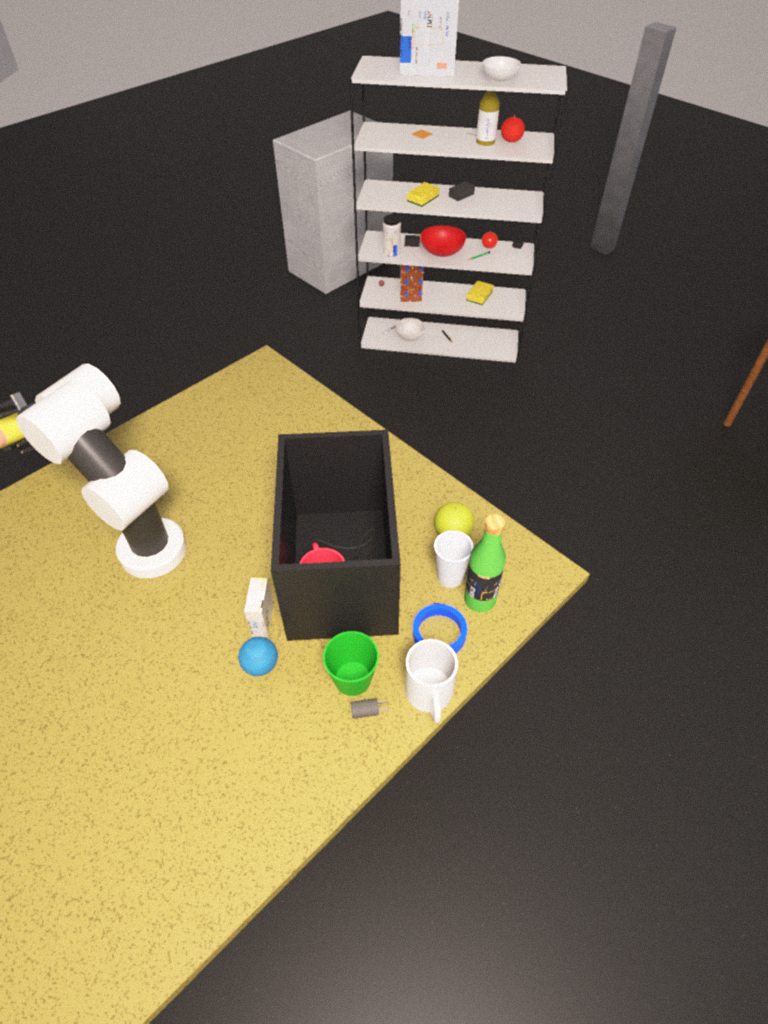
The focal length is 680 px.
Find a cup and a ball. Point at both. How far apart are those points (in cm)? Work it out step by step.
Cup: pixel (454, 551), depth: about 127.1 cm
Ball: pixel (258, 656), depth: about 111.9 cm
Offset across the image: about 37.8 cm
Depth offset = 127.1 - 111.9 = 15.2 cm
Straight-line distance = sqrt(offset across the image^2 + depth offset^2) = sqrt(37.8^2 + 15.2^2) = 40.7 cm
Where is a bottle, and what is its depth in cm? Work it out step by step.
Location: (486, 567)
Edges: (470, 560), (503, 566)
Span in pixels = sqrt((503 - 470)^2 + (566 - 560)^2) = 34 px
True span: about 5.5 cm
Depth = focal length * true span / span in pixels = 680 * 5.5 / 34 = 110.0 cm
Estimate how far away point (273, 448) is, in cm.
151.1
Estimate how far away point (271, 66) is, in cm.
497.7
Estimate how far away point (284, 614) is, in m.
1.136
